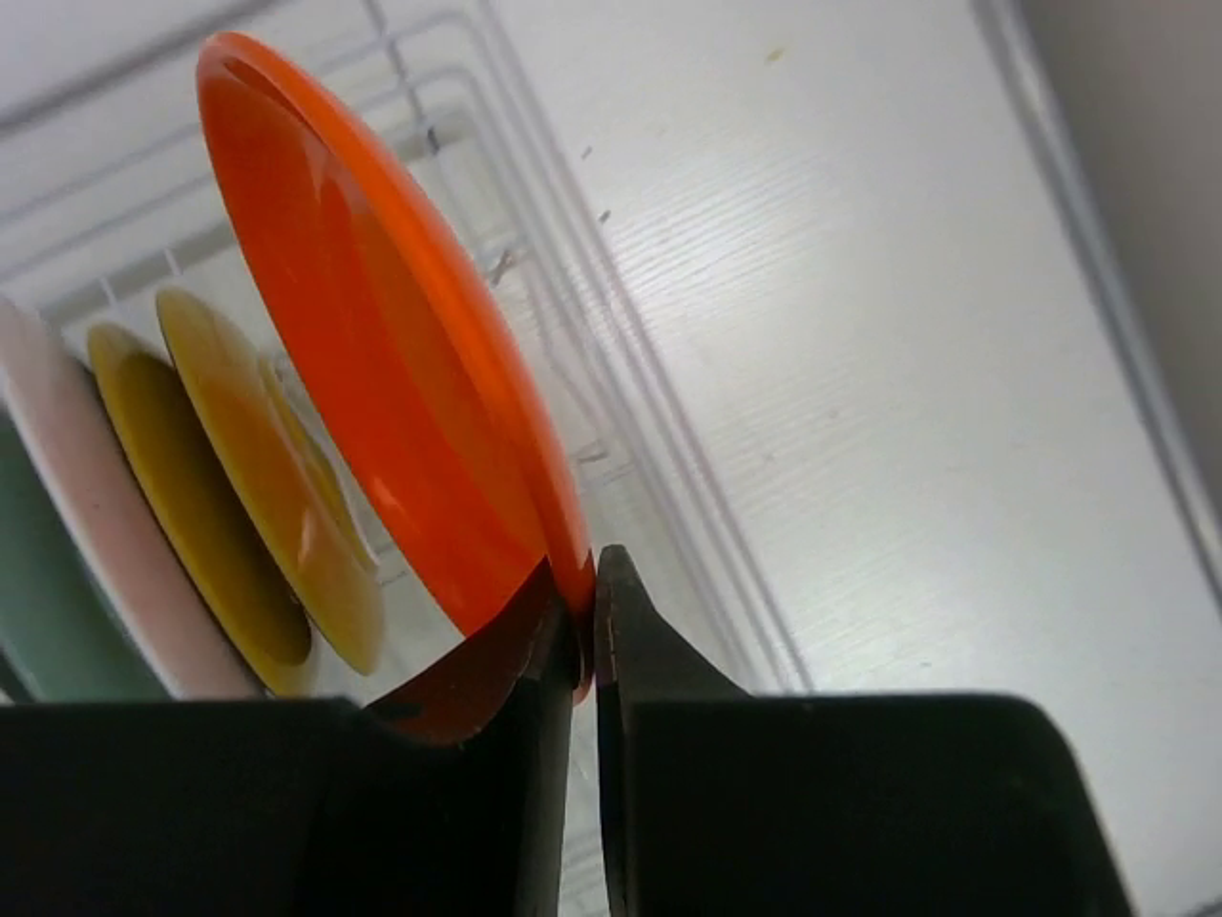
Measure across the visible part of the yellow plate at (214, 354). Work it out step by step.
Physical size ≈ 13.8 cm
Edge pixels: (177, 291), (374, 666)
Apparent size = √((374 − 177)² + (666 − 291)²) = 424 px
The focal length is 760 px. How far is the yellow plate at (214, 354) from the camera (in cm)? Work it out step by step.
Distance from the camera = focal length × physical size / apparent size = 760 × 13.8 / 424 = 24.7 cm
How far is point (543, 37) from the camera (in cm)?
34.2
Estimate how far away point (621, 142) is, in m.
0.35
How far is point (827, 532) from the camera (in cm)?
36.5
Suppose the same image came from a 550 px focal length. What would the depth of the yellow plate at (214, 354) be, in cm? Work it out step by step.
Distance from the camera = focal length × physical size / apparent size = 550 × 13.8 / 424 = 17.9 cm
